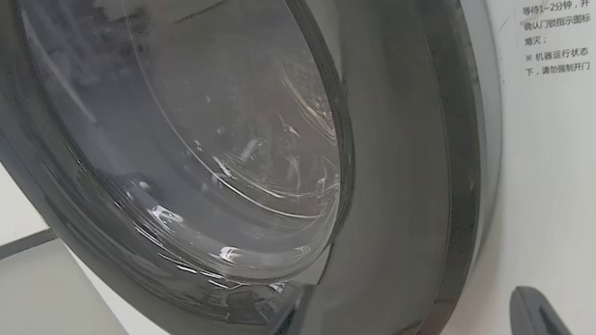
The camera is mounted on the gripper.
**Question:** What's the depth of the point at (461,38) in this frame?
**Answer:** 7.3 inches

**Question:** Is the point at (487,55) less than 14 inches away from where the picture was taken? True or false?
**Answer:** true

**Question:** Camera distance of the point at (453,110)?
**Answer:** 7.7 inches

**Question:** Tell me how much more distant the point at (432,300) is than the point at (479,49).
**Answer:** 2.2 inches

